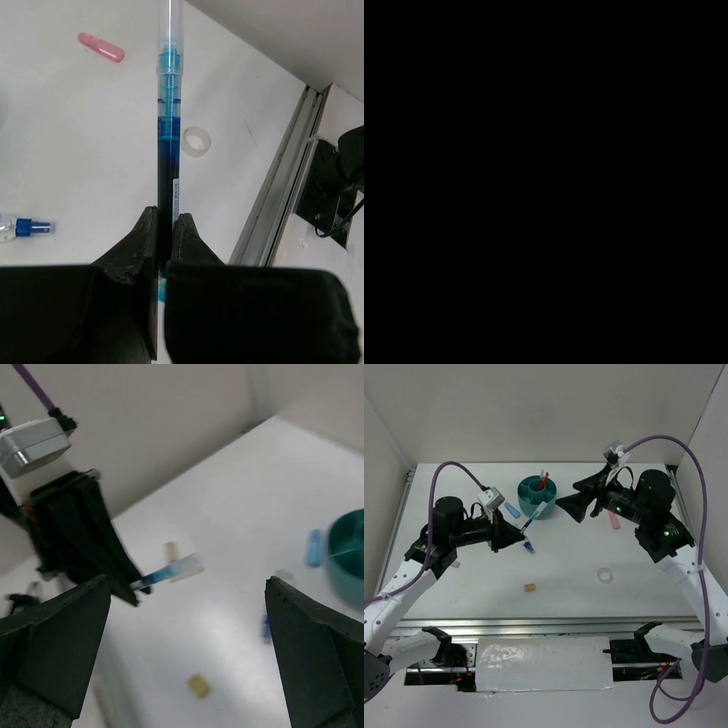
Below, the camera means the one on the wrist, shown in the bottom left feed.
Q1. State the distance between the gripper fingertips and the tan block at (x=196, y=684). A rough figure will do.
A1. 407 millimetres

